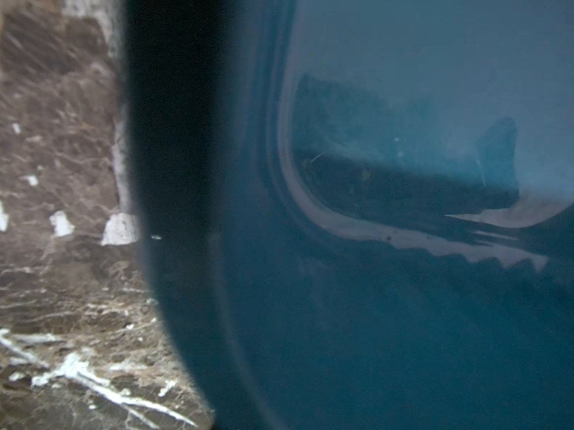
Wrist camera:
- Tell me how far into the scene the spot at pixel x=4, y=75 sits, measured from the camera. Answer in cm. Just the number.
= 5.7
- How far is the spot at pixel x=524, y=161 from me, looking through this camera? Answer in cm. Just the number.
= 8.5
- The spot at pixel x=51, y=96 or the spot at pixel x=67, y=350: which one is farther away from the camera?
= spot at pixel x=67, y=350
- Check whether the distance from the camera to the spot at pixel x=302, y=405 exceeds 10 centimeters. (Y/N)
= N
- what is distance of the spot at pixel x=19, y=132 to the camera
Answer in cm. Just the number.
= 6.3
